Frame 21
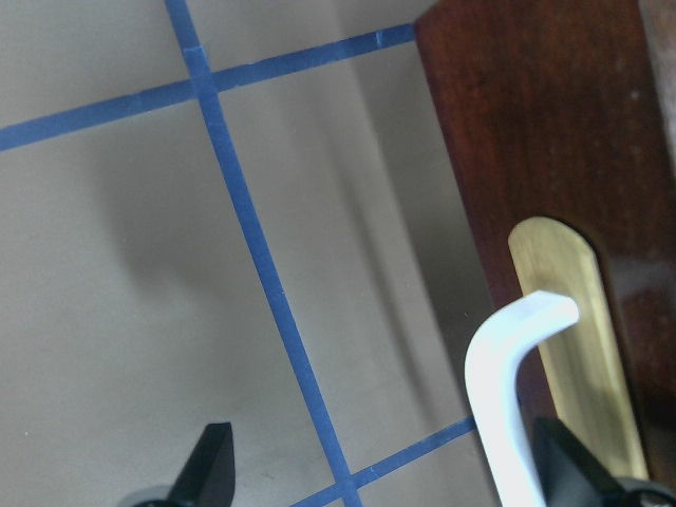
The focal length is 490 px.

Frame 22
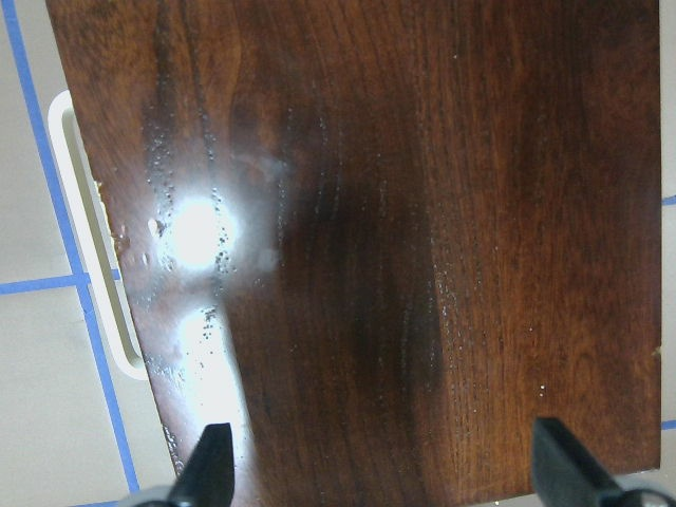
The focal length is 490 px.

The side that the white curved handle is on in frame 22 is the left.
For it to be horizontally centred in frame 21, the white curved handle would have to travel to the left.
